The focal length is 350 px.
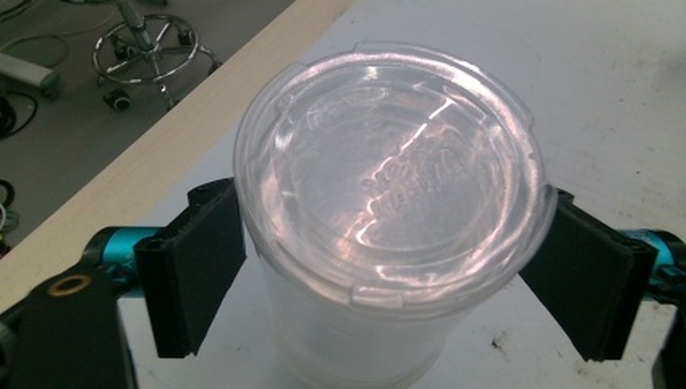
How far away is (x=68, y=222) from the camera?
0.26 metres

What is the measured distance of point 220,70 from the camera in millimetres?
352

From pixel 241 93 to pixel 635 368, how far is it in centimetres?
36.2

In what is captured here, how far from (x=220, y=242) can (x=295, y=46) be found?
33.3 cm

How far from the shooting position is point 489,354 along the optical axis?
8.25 inches

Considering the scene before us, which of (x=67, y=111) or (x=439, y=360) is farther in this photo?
(x=67, y=111)

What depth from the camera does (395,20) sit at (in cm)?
36.8

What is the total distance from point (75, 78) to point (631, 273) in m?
1.55

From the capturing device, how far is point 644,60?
0.35 metres

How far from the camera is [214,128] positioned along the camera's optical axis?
314 millimetres

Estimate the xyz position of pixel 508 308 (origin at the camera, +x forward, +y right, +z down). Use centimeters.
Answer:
(22.3, 10.6, 7.3)

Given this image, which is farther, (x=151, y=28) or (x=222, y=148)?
(x=151, y=28)

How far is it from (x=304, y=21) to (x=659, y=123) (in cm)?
36.0

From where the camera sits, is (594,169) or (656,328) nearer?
(656,328)

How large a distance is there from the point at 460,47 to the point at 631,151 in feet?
0.58

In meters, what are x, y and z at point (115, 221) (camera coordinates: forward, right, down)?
(0.266, -0.174, 0.020)

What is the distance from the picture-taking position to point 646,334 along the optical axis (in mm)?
219

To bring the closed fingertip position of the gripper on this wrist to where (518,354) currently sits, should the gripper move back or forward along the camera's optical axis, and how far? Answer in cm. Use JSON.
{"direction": "forward", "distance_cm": 9.7}

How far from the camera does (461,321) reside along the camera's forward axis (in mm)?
219

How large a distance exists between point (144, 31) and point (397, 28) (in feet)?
3.32

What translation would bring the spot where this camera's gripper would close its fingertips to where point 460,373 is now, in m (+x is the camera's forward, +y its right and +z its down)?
(0.090, 0.059, 0.097)

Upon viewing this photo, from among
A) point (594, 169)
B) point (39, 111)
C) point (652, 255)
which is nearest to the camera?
point (652, 255)

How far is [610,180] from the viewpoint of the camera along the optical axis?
277 millimetres

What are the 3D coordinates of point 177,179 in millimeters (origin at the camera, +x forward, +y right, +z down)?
(286, -136, -13)

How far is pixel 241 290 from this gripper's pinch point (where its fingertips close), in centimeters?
14.2

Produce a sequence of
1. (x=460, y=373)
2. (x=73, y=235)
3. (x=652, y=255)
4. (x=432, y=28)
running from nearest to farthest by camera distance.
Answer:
(x=652, y=255)
(x=460, y=373)
(x=73, y=235)
(x=432, y=28)

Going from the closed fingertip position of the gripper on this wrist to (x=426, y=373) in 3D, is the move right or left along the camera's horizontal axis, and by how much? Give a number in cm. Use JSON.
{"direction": "right", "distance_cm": 3.8}
